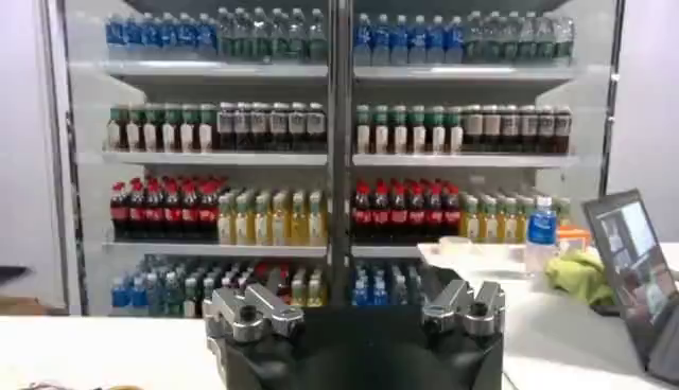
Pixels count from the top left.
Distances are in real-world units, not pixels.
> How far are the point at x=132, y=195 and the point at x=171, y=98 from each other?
My estimate is 0.53 meters.
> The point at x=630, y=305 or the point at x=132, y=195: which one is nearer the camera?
The point at x=630, y=305.
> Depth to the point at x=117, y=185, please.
I'd say 1.40 meters.
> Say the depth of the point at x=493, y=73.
1.38 meters or so.
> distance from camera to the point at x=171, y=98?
Somewhere near 1.64 meters.
